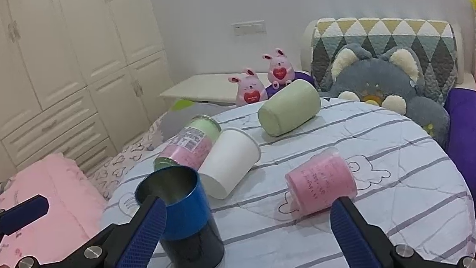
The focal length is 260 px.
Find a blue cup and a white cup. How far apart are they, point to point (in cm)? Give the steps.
Blue cup: pixel (192, 243), depth ≈ 22.6 cm
White cup: pixel (234, 155), depth ≈ 35.4 cm
Offset in the image plane ≈ 8.3 cm
Depth offset = 35.4 − 22.6 = 12.8 cm
Straight-line distance = √(offset in the image plane² + depth offset²) = √(8.3² + 12.8²) = 15.3 cm
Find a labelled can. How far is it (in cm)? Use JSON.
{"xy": [192, 145], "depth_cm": 39.6}
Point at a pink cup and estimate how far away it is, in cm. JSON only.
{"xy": [324, 177], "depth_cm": 27.0}
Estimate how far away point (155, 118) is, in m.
2.140
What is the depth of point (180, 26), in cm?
184.0
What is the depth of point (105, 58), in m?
1.703
